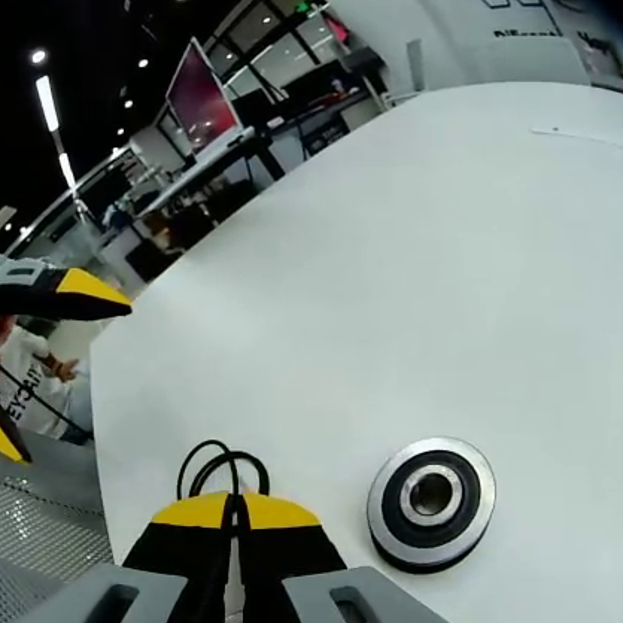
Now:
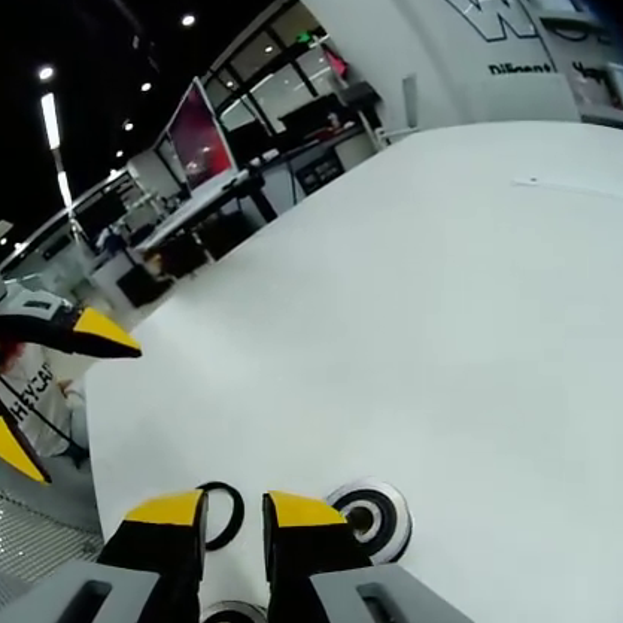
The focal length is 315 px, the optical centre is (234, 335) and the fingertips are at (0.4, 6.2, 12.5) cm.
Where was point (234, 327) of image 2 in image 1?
[245, 280]
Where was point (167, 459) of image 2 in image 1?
[170, 426]
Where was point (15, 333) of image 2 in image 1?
[0, 305]
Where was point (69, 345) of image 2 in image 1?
[55, 311]
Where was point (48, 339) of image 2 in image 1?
[33, 306]
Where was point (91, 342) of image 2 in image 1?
[77, 303]
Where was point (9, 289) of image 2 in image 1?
out of view
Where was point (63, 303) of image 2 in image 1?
[47, 267]
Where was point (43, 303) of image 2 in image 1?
[27, 269]
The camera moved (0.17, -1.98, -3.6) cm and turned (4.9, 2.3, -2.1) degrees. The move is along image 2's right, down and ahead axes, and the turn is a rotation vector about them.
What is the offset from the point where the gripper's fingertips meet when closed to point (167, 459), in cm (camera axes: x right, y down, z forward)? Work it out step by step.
In image 1: (170, 426)
Lens distortion: too large to triangulate
Depth by eye: about 22.9 cm
Right of the camera: about -5.2 cm
Down from the camera: about 9.7 cm
From the fingertips = (right, down, depth) - fingertips = (-5.2, 9.7, 22.9) - (0.4, 6.2, 12.5) = (-5.6, 3.5, 10.4) cm
Would the fingertips close on that exact spot? no
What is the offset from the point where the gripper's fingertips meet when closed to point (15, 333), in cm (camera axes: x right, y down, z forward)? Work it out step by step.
In image 1: (0, 305)
Lens distortion: too large to triangulate
Depth by eye: about 19.7 cm
Right of the camera: about -16.6 cm
Down from the camera: about -0.2 cm
From the fingertips = (right, down, depth) - fingertips = (-16.6, -0.2, 19.7) - (0.4, 6.2, 12.5) = (-17.0, -6.4, 7.2) cm
Would the fingertips close on that exact spot? no
